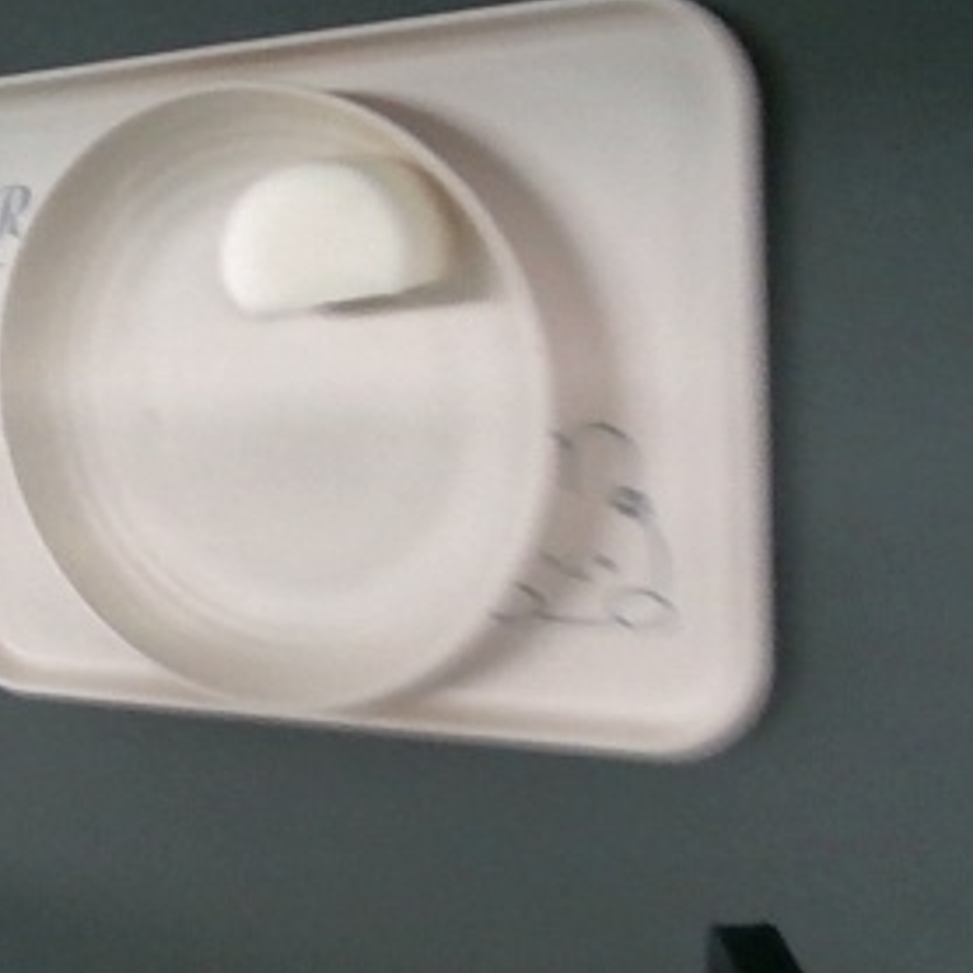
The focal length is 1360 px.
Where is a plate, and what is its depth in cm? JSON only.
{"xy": [299, 505], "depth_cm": 44.8}
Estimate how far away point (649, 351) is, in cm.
38.8
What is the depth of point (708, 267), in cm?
37.5
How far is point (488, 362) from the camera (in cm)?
41.0
